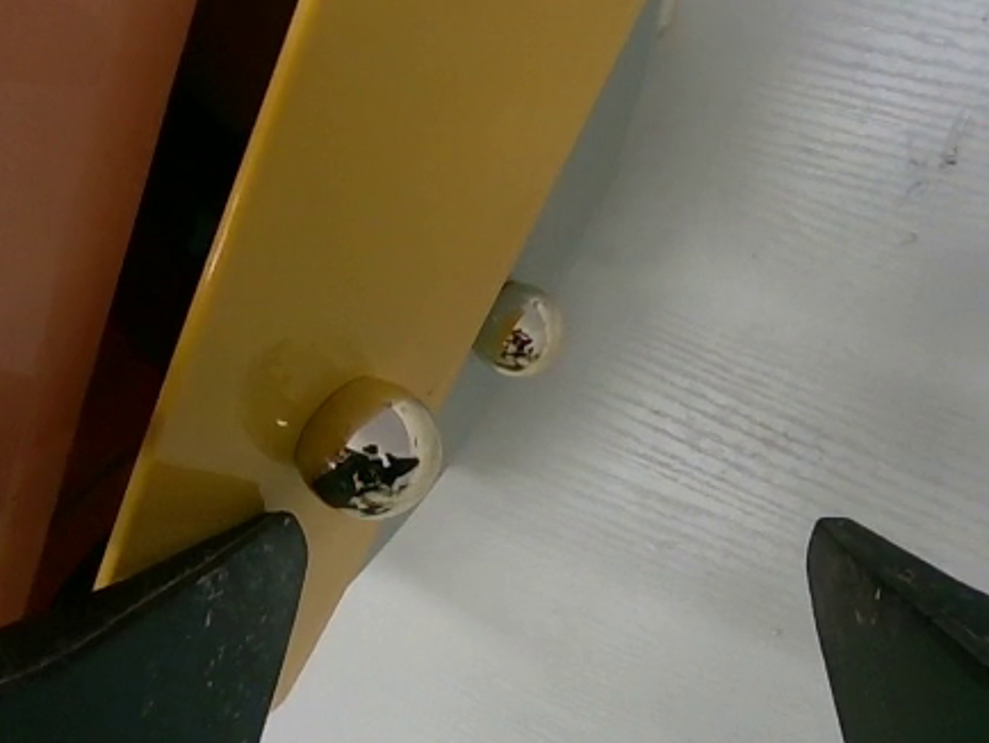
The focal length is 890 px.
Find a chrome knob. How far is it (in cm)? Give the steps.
Pixel: (365, 452)
Opposite edges: (323, 500), (421, 402)
Size in pixels = sqrt((421 - 323)^2 + (500 - 402)^2) = 139 px
Physical size ≈ 2.2 cm
Depth = focal length * physical size / size in pixels = 890 * 2.2 / 139 = 14.1 cm
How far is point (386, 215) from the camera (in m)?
0.132
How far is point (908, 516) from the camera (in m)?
0.251
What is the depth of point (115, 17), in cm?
10.1
